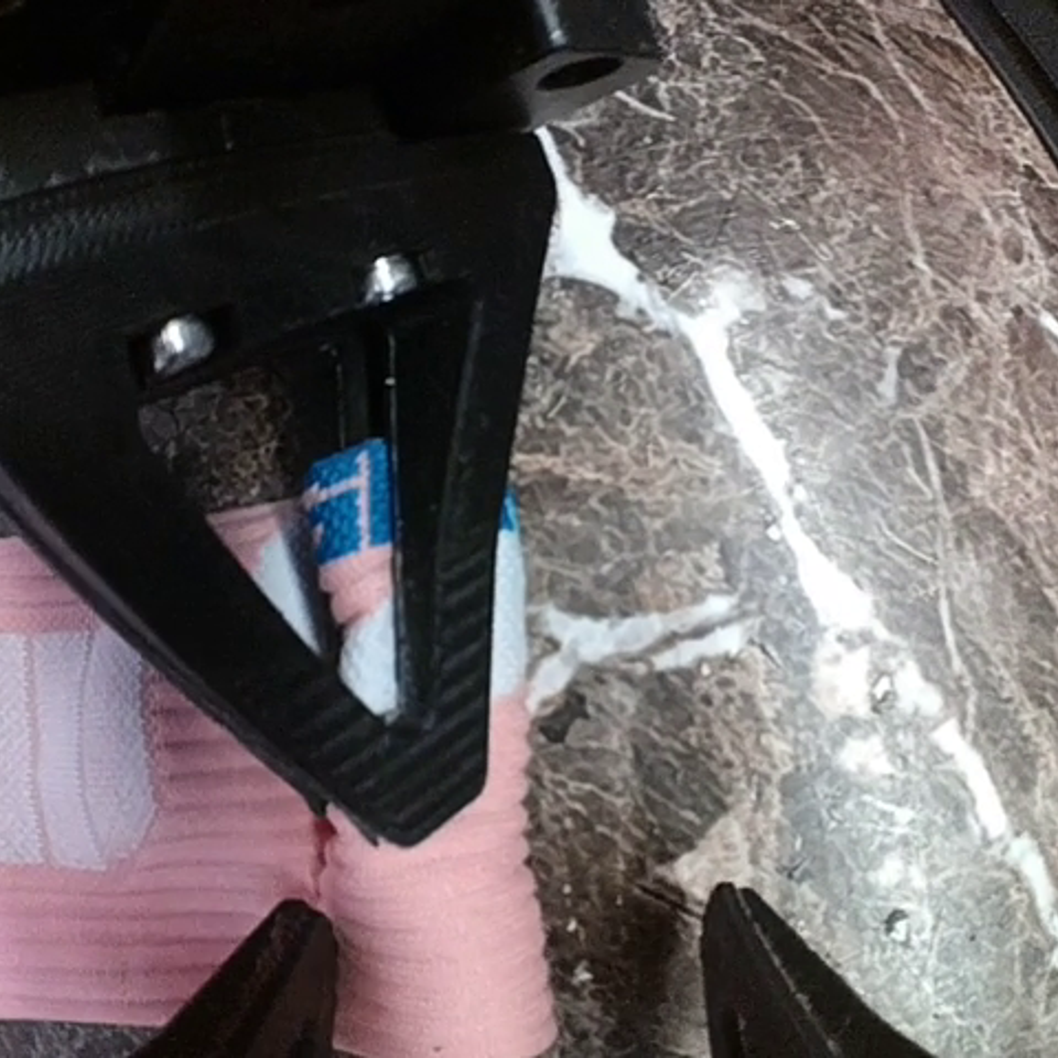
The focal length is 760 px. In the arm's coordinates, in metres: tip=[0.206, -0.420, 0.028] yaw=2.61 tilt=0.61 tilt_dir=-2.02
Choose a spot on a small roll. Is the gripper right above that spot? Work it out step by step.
Small roll: at (441, 937)
Spot straight below the gripper: (519, 933)
Gap right in the image ≈ -0.010 m
Gap up in the image ≈ 0.002 m
Image right, in the arm's axes = (cos(yaw), sin(yaw)) = (cos(2.61), sin(2.61)) = (-0.862, 0.507)
Image up, in the arm's axes = (-sin(yaw), cos(yaw)) = (-0.507, -0.862)
Move = gap right · image right + gap up · image up = -0.010 · (-0.862, 0.507) + 0.002 · (-0.507, -0.862) = (0.008, -0.007) m
New position = tip + move = (0.206, -0.420) + (0.008, -0.007) = (0.214, -0.427) m
Distance to move = √(0.008² + (-0.007)²) = 0.011 m
Lined up (within 0.02 m)? 0.011 < 0.02, so yes
